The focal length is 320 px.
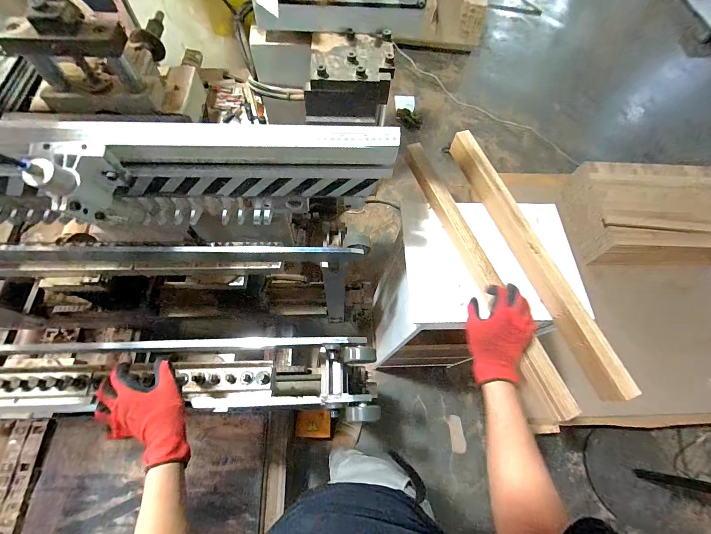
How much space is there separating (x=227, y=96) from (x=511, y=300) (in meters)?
0.890

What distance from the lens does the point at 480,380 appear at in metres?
0.514

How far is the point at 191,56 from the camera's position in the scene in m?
0.790

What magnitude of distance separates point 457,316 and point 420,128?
5.703 ft

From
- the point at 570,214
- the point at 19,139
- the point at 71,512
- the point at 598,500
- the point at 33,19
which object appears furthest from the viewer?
the point at 570,214

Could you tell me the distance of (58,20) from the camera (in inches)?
21.41

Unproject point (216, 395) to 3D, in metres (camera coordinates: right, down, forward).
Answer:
(-0.286, 0.262, 0.649)

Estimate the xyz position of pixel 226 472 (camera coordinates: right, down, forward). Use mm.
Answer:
(-392, 627, 964)

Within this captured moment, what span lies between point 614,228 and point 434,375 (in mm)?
1019

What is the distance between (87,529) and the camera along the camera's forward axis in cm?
88.1

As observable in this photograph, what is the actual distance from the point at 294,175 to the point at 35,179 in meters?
0.328

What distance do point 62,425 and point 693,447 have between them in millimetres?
2374

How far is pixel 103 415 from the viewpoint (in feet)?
1.544

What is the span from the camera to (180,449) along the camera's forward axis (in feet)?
1.463

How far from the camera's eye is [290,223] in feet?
3.752

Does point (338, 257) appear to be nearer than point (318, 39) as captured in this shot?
No

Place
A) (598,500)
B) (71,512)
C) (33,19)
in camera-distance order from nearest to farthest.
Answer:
(33,19)
(71,512)
(598,500)

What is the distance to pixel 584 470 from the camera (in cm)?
129.9

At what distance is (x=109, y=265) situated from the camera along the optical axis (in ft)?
2.482

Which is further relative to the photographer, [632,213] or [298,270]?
[632,213]

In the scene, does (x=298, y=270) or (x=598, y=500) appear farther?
(x=598, y=500)

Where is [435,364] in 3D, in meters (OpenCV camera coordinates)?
(0.329, 0.401, 1.308)

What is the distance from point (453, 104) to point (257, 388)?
6.908 ft
